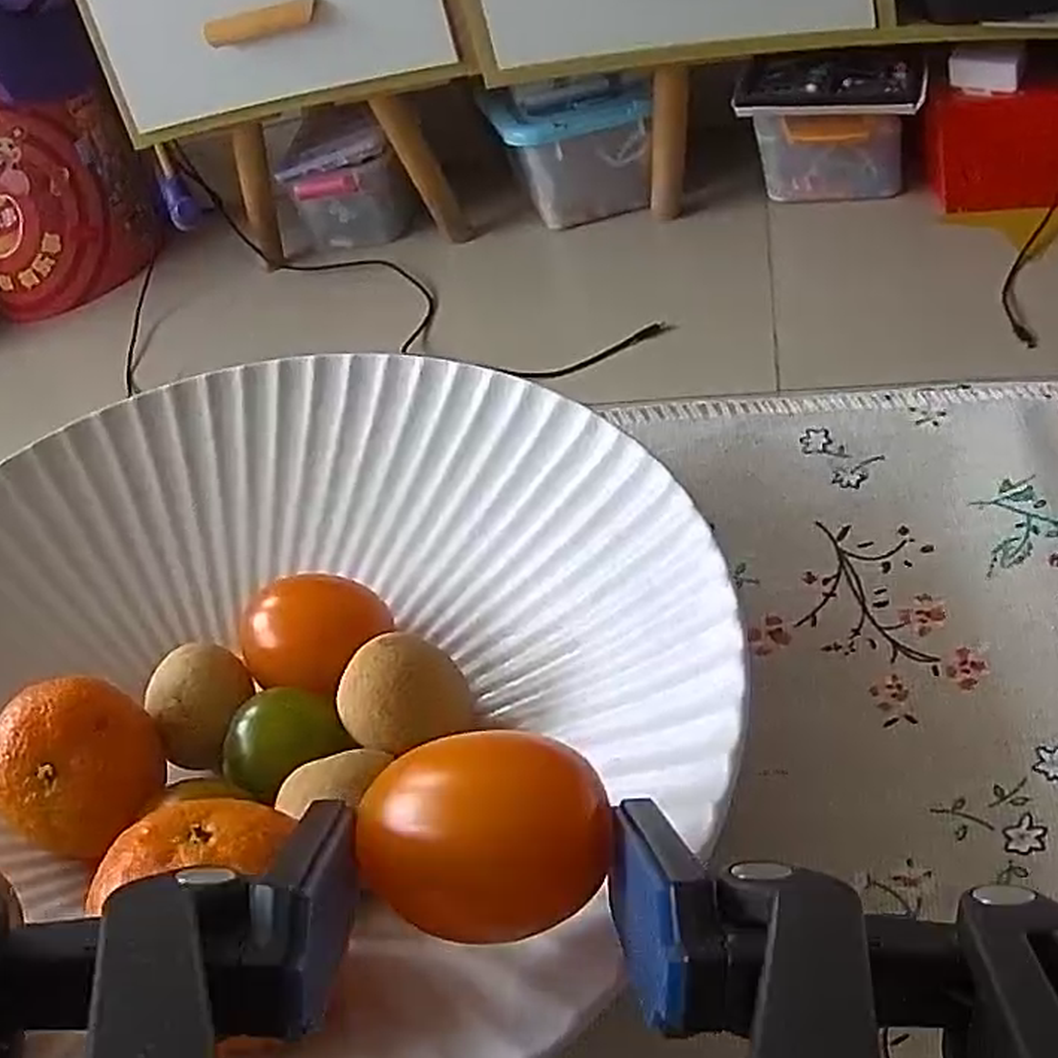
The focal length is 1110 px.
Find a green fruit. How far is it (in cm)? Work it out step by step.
Pixel: (285, 728)
Opposite edges: (224, 774), (331, 703)
Span in the image = √((331 - 224)² + (774 - 703)²) = 128 px
Actual span ≈ 2.5 cm
Distance from the camera = focal length · actual span / span in the image = 1110 · 2.5 / 128 = 21.7 cm
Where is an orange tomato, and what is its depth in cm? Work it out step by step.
Pixel: (485, 836)
Opposite edges: (484, 731), (484, 942)
Span in the image = 942 - 731 = 211 px
Actual span ≈ 2.6 cm
Distance from the camera = focal length · actual span / span in the image = 1110 · 2.6 / 211 = 13.7 cm
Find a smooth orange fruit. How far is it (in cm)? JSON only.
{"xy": [70, 755], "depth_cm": 20.0}
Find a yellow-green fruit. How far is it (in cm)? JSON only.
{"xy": [194, 696], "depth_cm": 22.1}
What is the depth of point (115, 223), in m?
1.26
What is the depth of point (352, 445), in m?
0.27
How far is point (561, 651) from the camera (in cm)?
22.1
